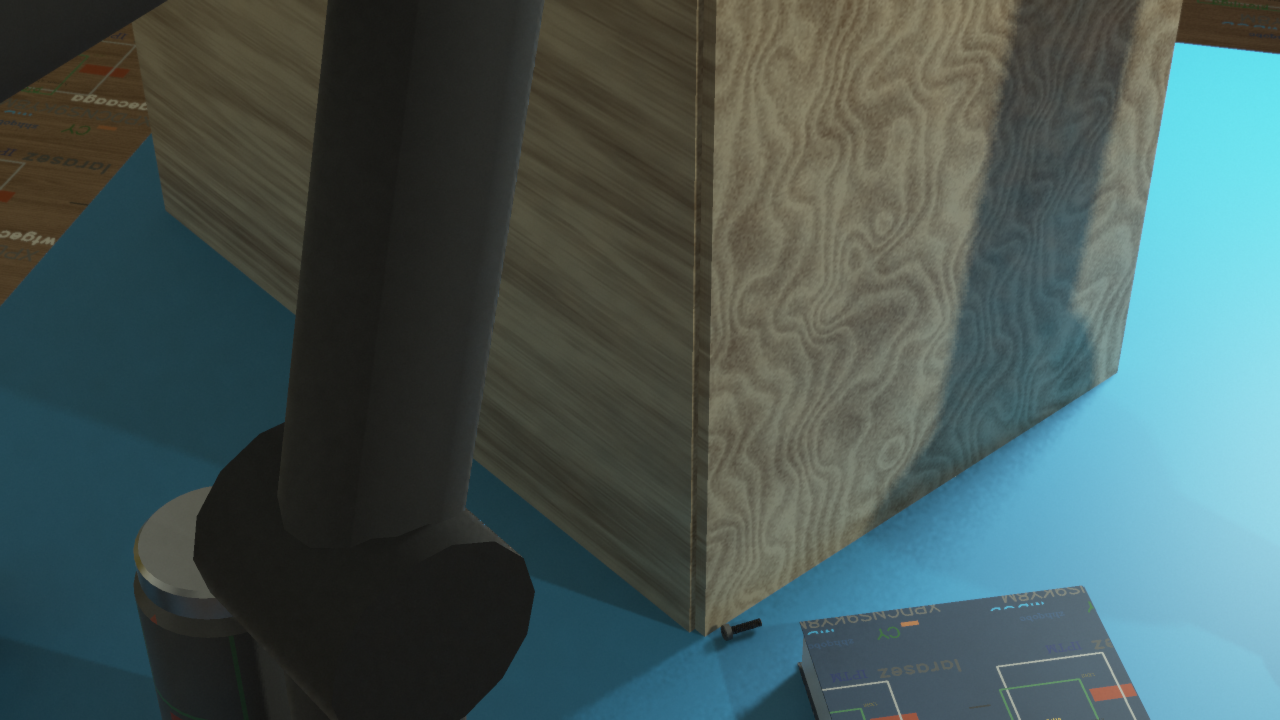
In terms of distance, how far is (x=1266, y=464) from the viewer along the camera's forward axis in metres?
1.020

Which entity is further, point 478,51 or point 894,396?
point 894,396

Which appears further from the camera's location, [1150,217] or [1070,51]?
[1150,217]

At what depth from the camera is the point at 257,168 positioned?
1086 millimetres

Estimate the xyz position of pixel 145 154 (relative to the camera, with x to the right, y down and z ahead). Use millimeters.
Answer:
(-312, -130, 1265)

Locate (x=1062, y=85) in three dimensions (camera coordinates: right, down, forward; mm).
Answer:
(192, -125, 909)

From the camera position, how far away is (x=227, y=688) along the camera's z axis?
0.778 metres

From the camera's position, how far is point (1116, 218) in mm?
1001

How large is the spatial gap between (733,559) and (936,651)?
0.100 m

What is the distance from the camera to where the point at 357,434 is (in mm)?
620

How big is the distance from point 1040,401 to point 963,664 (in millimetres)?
209

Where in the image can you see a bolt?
(739,628)

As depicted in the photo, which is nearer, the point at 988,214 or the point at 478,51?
the point at 478,51

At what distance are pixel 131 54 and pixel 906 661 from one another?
2501 millimetres

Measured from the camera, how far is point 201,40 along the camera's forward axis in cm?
107.4

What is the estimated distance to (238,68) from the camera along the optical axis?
105.3cm

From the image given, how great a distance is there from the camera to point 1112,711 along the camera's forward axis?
2.793ft

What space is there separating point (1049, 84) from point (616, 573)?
0.304 meters
